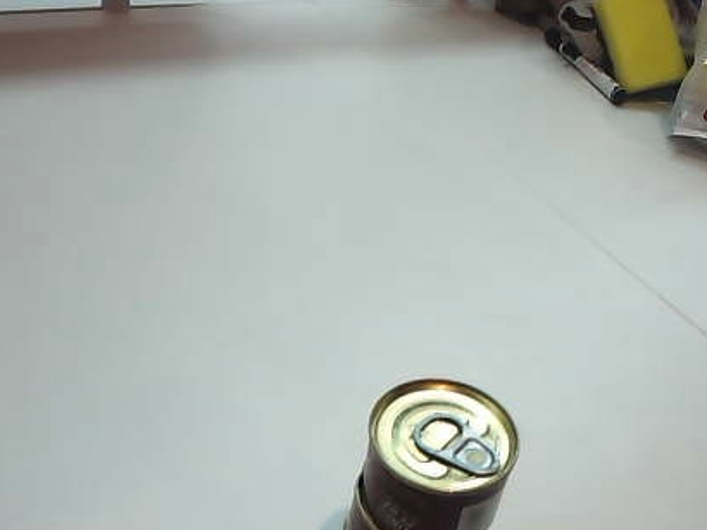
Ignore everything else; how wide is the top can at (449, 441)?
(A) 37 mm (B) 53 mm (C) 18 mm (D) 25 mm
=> (B)
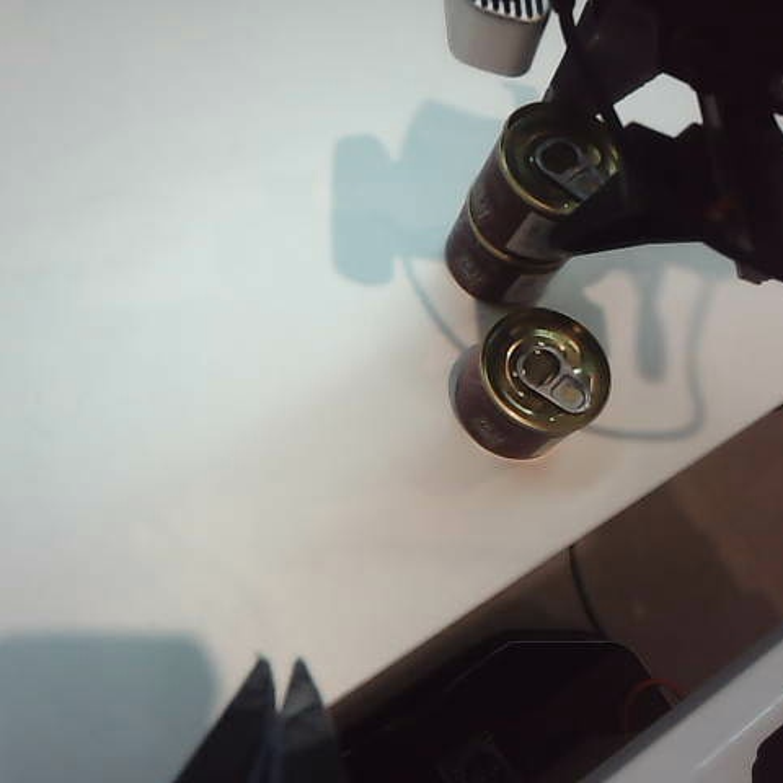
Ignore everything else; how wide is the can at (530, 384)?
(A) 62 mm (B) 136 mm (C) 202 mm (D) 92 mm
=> (A)
